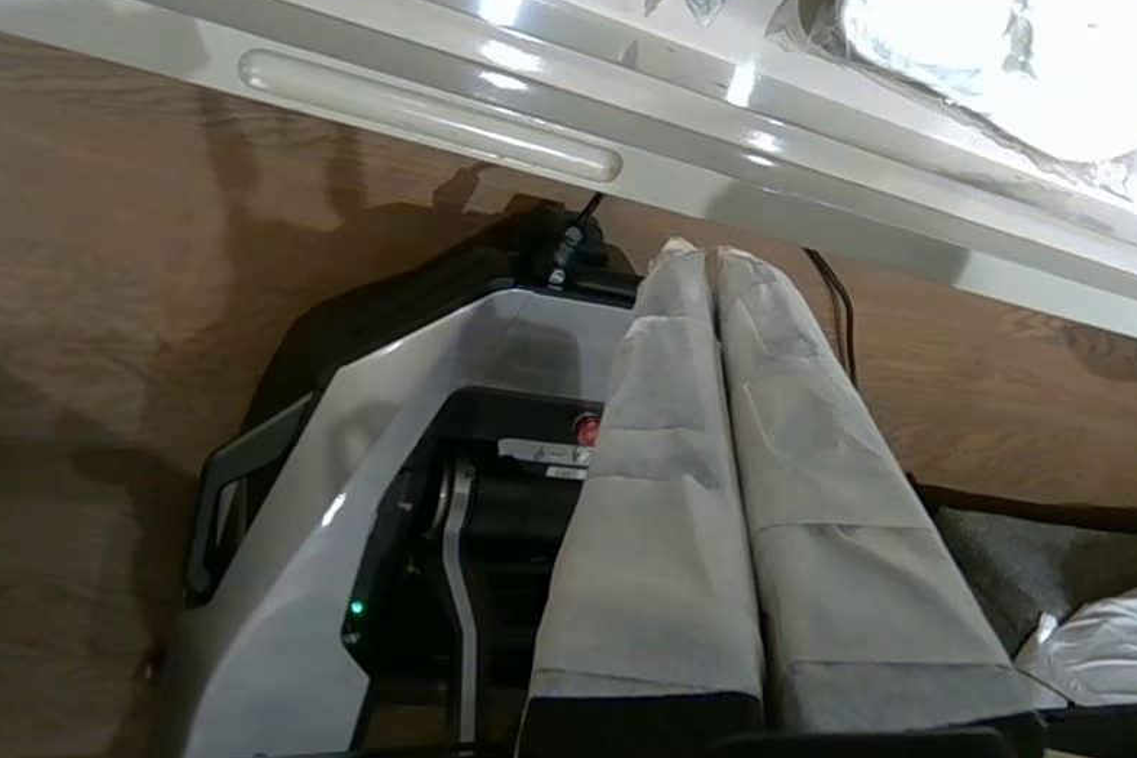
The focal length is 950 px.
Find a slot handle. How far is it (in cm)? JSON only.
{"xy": [428, 115], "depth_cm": 28.4}
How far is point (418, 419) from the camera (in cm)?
76.8
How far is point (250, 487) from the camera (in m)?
0.775
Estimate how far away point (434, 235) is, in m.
0.959
